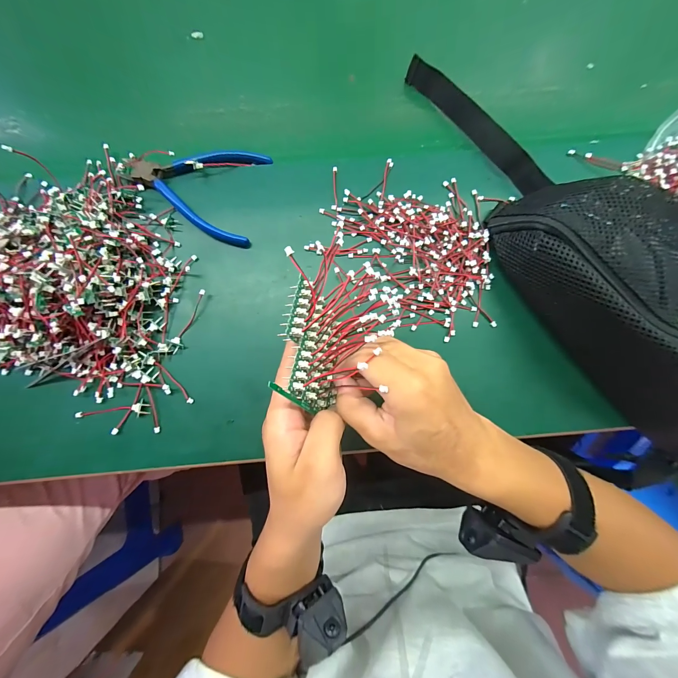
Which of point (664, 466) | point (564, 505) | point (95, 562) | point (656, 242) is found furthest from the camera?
point (95, 562)

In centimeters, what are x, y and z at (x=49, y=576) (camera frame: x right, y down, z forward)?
(-38.2, 31.3, 40.1)

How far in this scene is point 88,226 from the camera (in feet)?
0.900

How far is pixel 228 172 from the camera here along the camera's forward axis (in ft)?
1.057

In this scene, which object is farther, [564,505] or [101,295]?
[101,295]

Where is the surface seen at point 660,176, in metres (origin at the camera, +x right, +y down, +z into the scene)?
(0.323, -0.163, 0.305)

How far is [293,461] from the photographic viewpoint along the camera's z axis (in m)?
0.194

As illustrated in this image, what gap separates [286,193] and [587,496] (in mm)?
368

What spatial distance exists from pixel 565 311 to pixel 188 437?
0.352 meters

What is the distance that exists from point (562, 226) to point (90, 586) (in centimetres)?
108.2

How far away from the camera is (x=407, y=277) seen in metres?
0.299

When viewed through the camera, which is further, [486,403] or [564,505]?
[486,403]

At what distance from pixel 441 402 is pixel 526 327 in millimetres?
173

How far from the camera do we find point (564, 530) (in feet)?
0.688

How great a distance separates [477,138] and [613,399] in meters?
0.290

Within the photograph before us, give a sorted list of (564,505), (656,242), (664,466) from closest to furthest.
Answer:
1. (564,505)
2. (656,242)
3. (664,466)

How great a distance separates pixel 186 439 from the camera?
0.910 feet

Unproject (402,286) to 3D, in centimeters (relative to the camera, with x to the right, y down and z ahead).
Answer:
(6.2, -5.1, 29.8)

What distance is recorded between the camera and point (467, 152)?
0.325 metres

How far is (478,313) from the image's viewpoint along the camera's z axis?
0.299 m

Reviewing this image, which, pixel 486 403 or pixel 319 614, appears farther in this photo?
pixel 486 403

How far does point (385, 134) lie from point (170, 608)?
1024mm

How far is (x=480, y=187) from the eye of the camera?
31.5 centimetres
